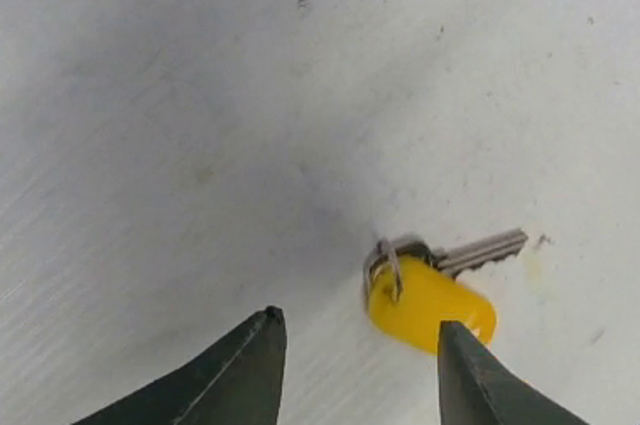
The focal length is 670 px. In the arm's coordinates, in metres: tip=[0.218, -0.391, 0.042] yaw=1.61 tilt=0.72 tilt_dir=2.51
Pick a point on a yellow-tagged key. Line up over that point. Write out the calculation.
Yellow-tagged key: at (414, 294)
Going straight down, the gripper lands at: (310, 288)
Error right in the image ≈ 0.029 m
Error up in the image ≈ -0.005 m
Image right, in the arm's axes = (cos(yaw), sin(yaw)) = (cos(1.61), sin(1.61)) = (-0.039, 0.999)
Image up, in the arm's axes = (-sin(yaw), cos(yaw)) = (-0.999, -0.039)
Move = error right × image right + error up × image up = 0.029 × (-0.039, 0.999) + (-0.005) × (-0.999, -0.039) = (0.004, 0.029) m
New position = tip + move = (0.218, -0.391) + (0.004, 0.029) = (0.222, -0.362) m
Distance to move = √(0.004² + 0.029²) = 0.029 m
Already lined up (within 0.02 m)? 0.029 ≥ 0.02, so no
